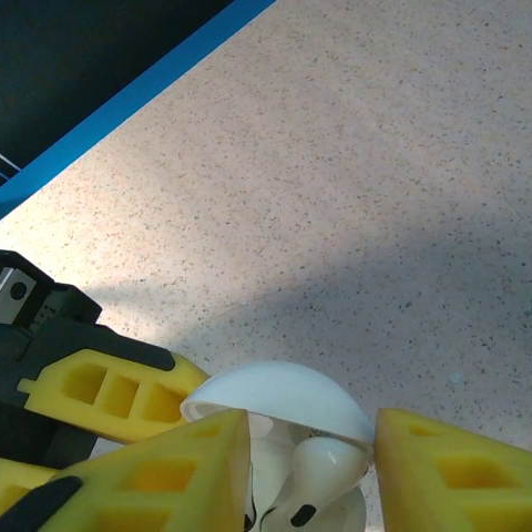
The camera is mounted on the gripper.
How far are the tips of the gripper jaws from the earbud at (331, 471) (cm)?

1.3cm

